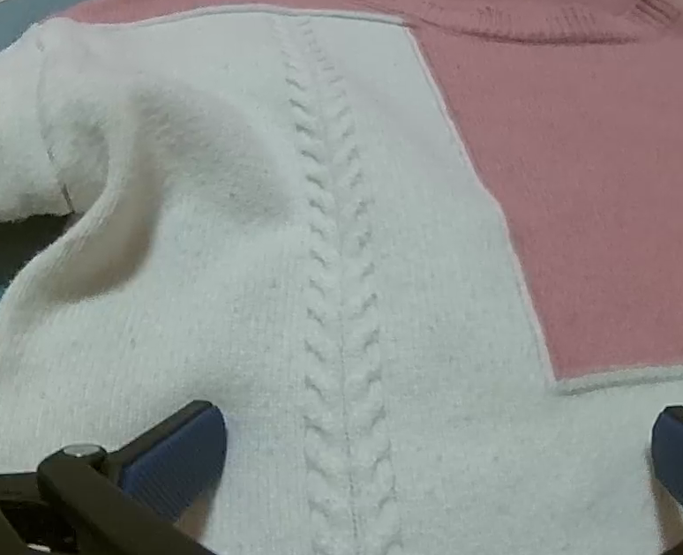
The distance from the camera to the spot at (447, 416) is 15 cm.
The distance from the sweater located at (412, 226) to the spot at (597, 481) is 9 cm.
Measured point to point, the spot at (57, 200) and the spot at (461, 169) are 13 cm apart.
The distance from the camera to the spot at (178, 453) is 12 cm.
